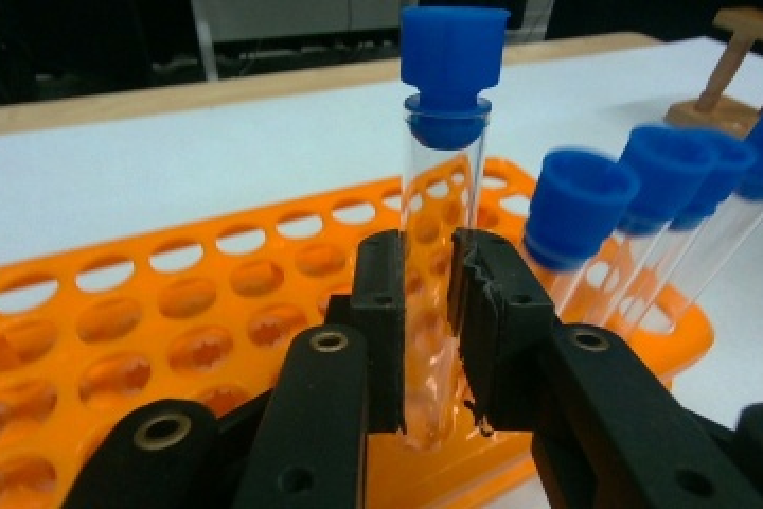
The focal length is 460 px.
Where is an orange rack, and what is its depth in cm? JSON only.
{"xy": [90, 331], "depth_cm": 13.8}
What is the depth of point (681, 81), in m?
0.457
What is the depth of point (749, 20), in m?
0.316
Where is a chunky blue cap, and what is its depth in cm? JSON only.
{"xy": [566, 202], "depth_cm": 7.5}
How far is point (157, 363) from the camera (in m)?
0.128
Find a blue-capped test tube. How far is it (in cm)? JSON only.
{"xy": [670, 158], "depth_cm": 9.1}
